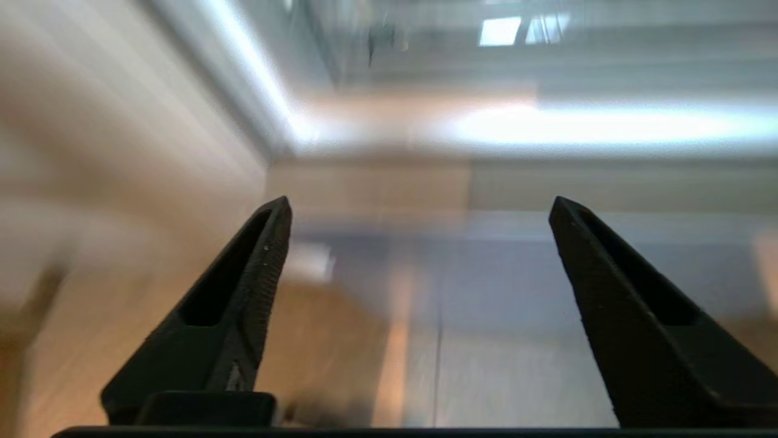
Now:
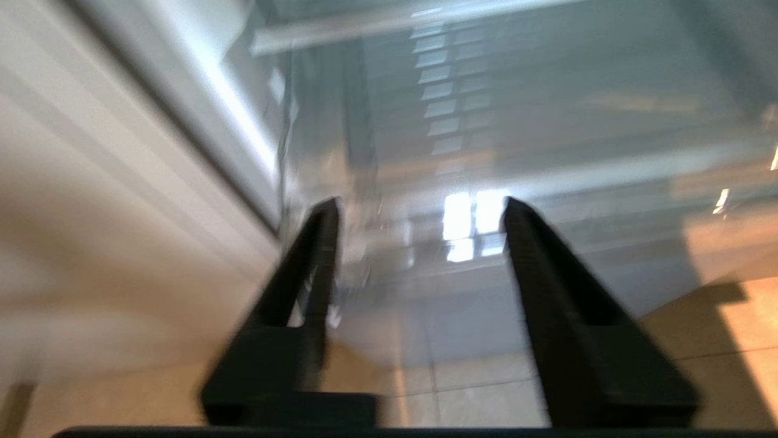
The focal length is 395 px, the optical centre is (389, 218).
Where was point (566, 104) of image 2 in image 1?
[667, 49]
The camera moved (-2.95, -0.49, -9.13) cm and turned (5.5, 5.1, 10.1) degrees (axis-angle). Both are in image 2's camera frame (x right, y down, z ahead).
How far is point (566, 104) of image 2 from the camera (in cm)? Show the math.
In image 1: (667, 49)
Lens distortion: small
Corrected for the turn = (667, 49) rotated by (-5.5, -5.1, -10.1) degrees = (581, 61)
Disparity in y = 61 - 104 = -43 px
Pixels from centre = 61 - 218 = -157 px
Depth = (focal length · move down - pixels from centre · move ahead) / disparity = (395 · (-0.49) - (-157) · (-9.13)) / (-43) = (-193.55 - 1433.41) / (-43) = -1626.96 / (-43) = 37.8 cm
